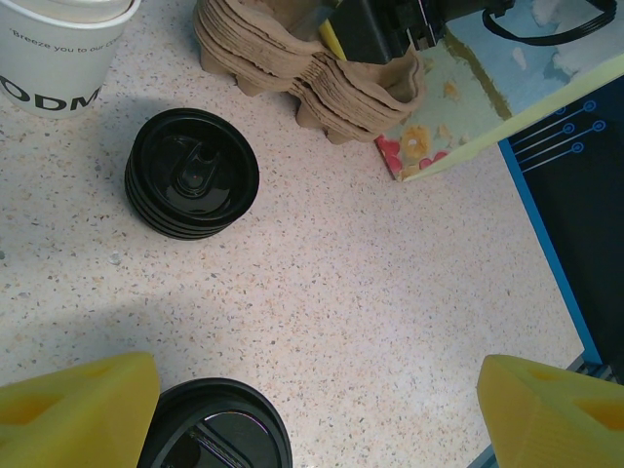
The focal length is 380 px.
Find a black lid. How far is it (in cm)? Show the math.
Location: (191, 171)
Edges: (143, 127), (235, 220)
Apparent span = sqrt((235 - 143)^2 + (220 - 127)^2) = 131 px
Actual span: about 8.7 cm
Distance from the camera = focal length * actual span / apparent span = 380 * 8.7 / 131 = 25.2 cm
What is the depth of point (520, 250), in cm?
59.9
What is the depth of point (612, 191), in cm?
60.8
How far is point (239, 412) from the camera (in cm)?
18.4
